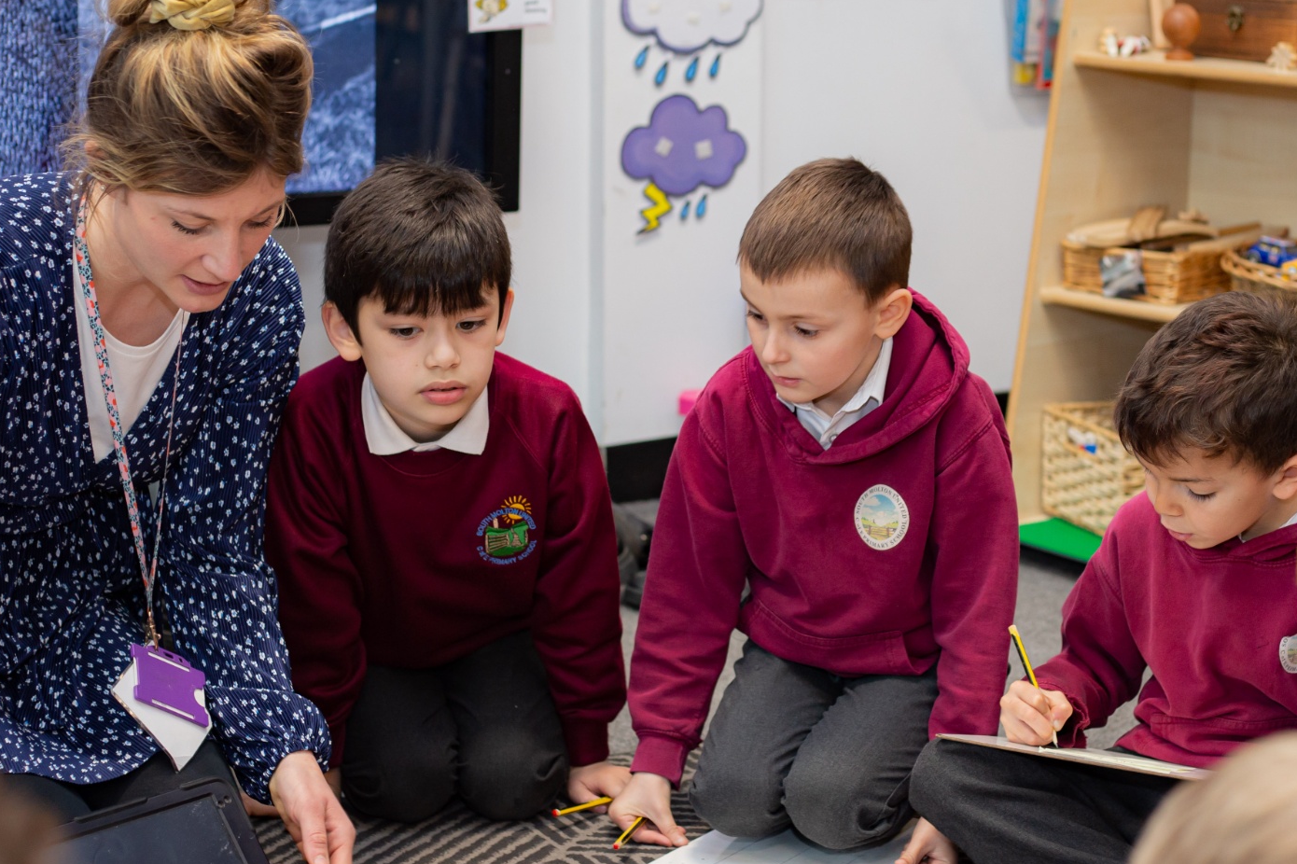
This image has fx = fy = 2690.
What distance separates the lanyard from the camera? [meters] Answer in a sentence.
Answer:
The estimated depth of the lanyard from the camera is 2.24 m.
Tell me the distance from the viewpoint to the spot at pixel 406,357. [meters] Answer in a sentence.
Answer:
The camera is separated from the spot at pixel 406,357 by 2.38 m.
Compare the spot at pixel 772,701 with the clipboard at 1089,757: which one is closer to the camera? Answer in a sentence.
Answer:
Checking the spot at pixel 772,701 against the clipboard at 1089,757, the one with less depth is the clipboard at 1089,757.
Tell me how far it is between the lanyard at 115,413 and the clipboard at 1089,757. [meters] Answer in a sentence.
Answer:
The lanyard at 115,413 and the clipboard at 1089,757 sit about 0.85 m from each other.
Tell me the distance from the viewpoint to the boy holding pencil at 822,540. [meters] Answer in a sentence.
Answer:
By my estimate, the boy holding pencil at 822,540 is 2.44 m from the camera.
